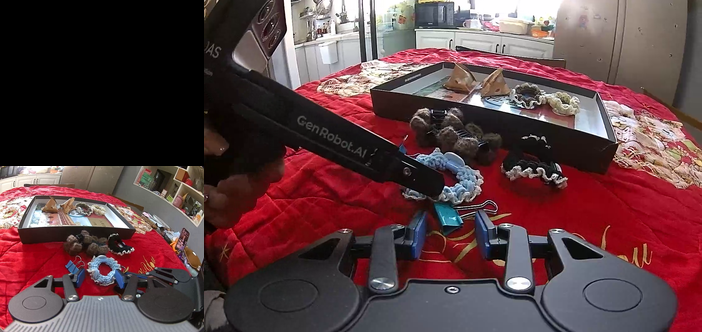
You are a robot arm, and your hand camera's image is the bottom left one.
Can you tell me which is farther away, the phone at (182, 239) or the blue binder clip at (72, 267)?
Out of the phone at (182, 239) and the blue binder clip at (72, 267), the one further from the camera is the phone.
Depth estimate for the light blue crochet scrunchie at (103, 270), please. In centimetres, please.
The depth of the light blue crochet scrunchie at (103, 270) is 18.2 cm.
What's the difference between how far the surface at (179, 230) is and how far the surface at (75, 241) is from the camera? In centimetres, please.
Along the optical axis, the surface at (179, 230) lies beyond the surface at (75, 241) by 50.4 cm.
Which object has the greater depth, the surface at (130, 190) or the surface at (76, 248)?
Comparing the surface at (76, 248) and the surface at (130, 190), the more distant object is the surface at (130, 190).
What's the distance to the surface at (51, 245) from the camera position? In centimetres, please.
The camera's distance to the surface at (51, 245) comes out to 18.1 cm.
Need to know the nearer one: the surface at (129, 187) or the surface at (138, 244).
When the surface at (129, 187) and the surface at (138, 244) are compared by distance to the camera, the closer is the surface at (138, 244).
Kindly provide the distance between the light blue crochet scrunchie at (103, 270) and the surface at (129, 187). In centimetres, please.
The straight-line distance between the light blue crochet scrunchie at (103, 270) and the surface at (129, 187) is 149.3 cm.
